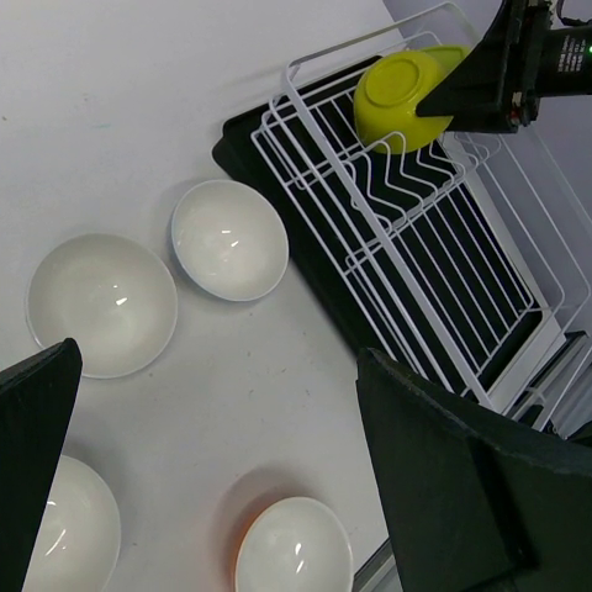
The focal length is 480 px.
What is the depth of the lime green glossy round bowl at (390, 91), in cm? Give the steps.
Physical size: about 9.8 cm
Edge pixels: (397, 54), (405, 152)
Size in pixels = sqrt((405 - 397)^2 + (152 - 54)^2) = 98 px
Distance = focal length * physical size / size in pixels = 480 * 9.8 / 98 = 48.0 cm
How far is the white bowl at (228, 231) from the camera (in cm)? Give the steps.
Physical size: about 11.7 cm
Edge pixels: (185, 195), (275, 285)
Size in pixels = sqrt((275 - 185)^2 + (285 - 195)^2) = 127 px
Distance = focal length * physical size / size in pixels = 480 * 11.7 / 127 = 44.2 cm
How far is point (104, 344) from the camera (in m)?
0.409
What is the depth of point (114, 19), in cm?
51.5
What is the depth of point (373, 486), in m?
0.522
